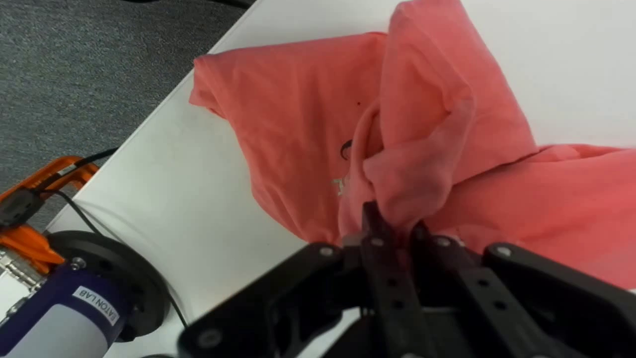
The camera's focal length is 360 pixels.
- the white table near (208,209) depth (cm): 35
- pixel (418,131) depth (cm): 16
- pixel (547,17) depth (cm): 24
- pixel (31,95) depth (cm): 121
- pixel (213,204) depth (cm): 35
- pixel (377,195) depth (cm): 16
